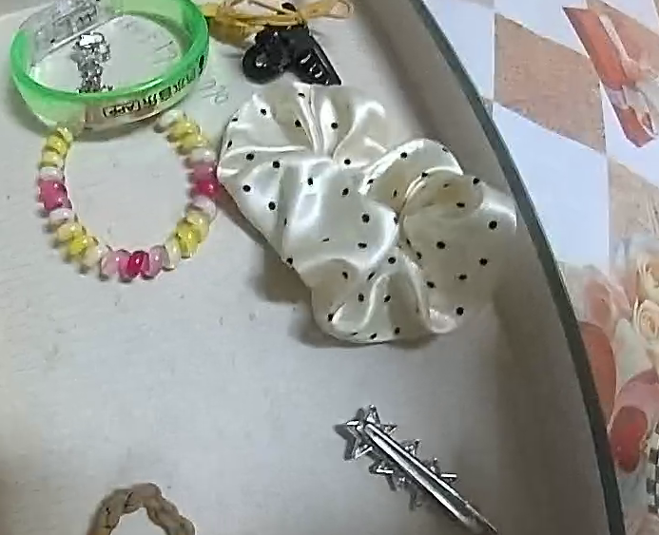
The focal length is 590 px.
The black clip located at (287,58) — depth? Answer in centimeters. A rough figure will do. Tell me briefly. Answer: The z-distance from the camera to the black clip located at (287,58) is 22 cm.
the depth at point (588,215)? Answer in centimeters. A rough figure will do. Tell me briefly. Answer: From the viewpoint of this photo, point (588,215) is 25 cm away.
How far back from the lens is point (189,386)? Answer in centimeters. A rough figure will do. Tell me briefly. Answer: Point (189,386) lies at roughly 18 cm from the camera.
Distance of point (388,379) from the lens? Answer in centimeters. A rough figure will do. Tell me briefly. Answer: From the lens, point (388,379) is about 19 cm away.
Which is the more faraway one, point (37,412) or point (452,175)? Tell me briefly. Answer: For point (37,412) versus point (452,175), the deeper object is point (452,175).
